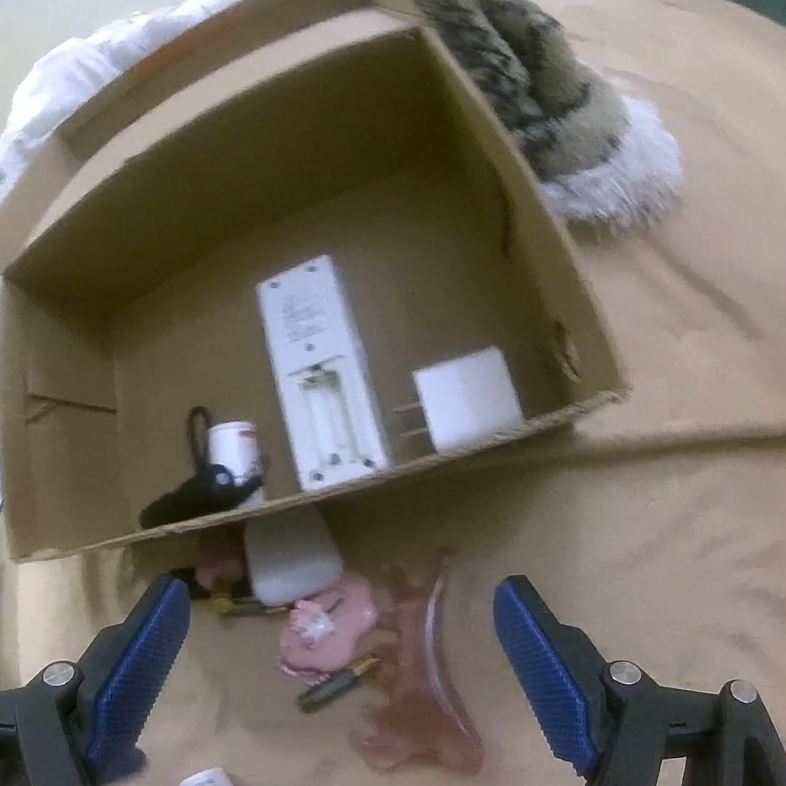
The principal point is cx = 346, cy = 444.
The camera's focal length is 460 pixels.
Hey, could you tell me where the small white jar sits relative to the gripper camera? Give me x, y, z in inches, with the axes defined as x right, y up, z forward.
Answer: (-2.3, 0.3, 9.2)
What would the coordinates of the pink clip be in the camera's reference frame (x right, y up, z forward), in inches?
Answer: (-0.4, -2.9, 7.6)
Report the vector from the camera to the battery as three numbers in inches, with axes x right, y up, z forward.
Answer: (-0.1, -4.0, 7.5)
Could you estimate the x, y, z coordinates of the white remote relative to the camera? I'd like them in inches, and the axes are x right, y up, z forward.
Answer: (-0.6, 1.9, 8.8)
